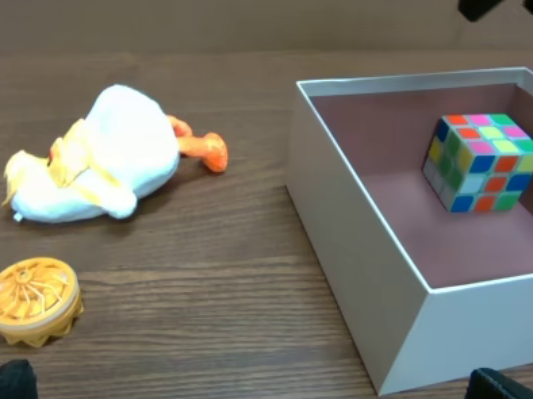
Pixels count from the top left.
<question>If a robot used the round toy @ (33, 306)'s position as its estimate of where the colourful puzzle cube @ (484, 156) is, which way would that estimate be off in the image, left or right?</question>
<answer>Left.</answer>
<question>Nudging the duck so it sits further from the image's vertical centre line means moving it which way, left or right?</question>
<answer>Left.</answer>
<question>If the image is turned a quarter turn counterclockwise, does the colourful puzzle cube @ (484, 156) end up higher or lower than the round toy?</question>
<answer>Higher.</answer>
